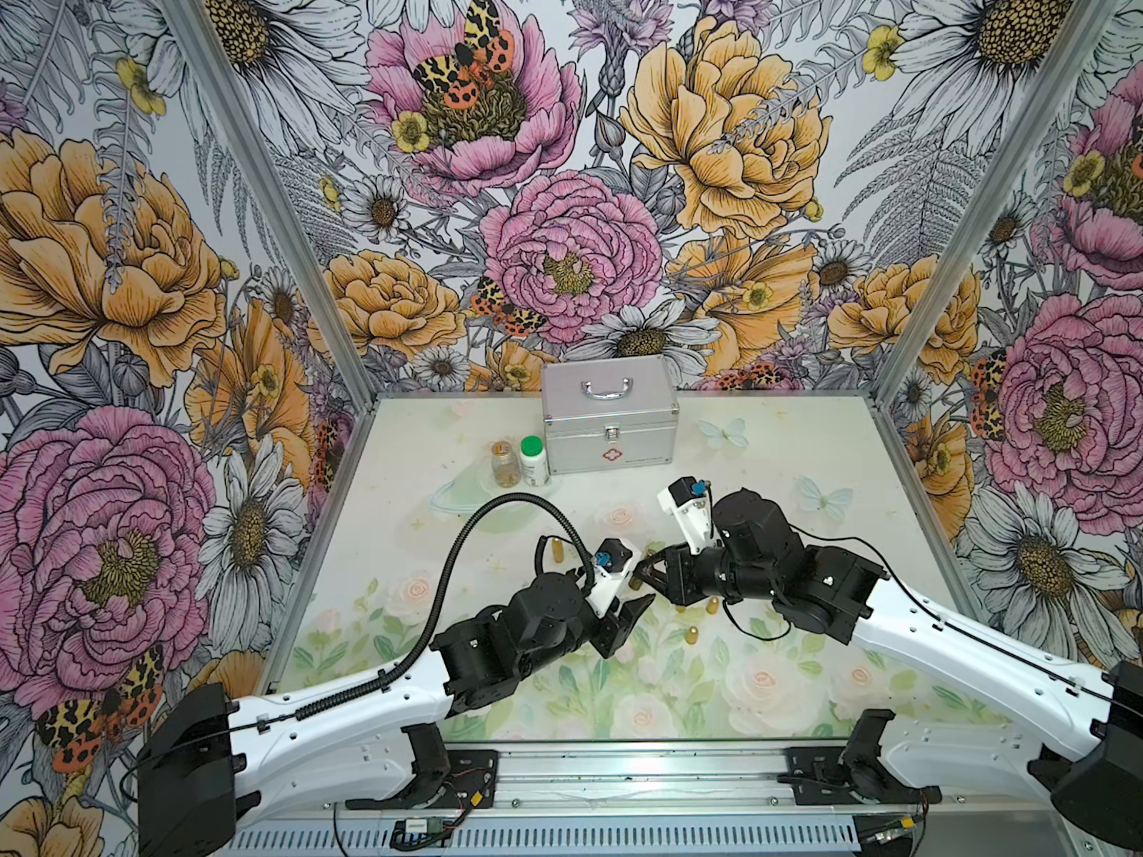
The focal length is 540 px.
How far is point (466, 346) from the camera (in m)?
1.175
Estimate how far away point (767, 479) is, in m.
1.098
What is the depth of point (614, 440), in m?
1.031
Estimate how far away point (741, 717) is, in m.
0.809
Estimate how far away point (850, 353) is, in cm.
120.5
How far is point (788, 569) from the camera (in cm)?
56.1
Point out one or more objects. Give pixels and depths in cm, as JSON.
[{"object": "clear jar brown contents", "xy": [506, 468], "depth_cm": 105.5}, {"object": "white bottle green cap", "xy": [533, 448], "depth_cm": 101.7}]
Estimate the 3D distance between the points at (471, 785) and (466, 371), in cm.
80.5
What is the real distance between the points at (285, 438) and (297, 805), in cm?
63.0
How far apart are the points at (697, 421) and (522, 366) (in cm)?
41.0
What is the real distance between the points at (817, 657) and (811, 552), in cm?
37.8
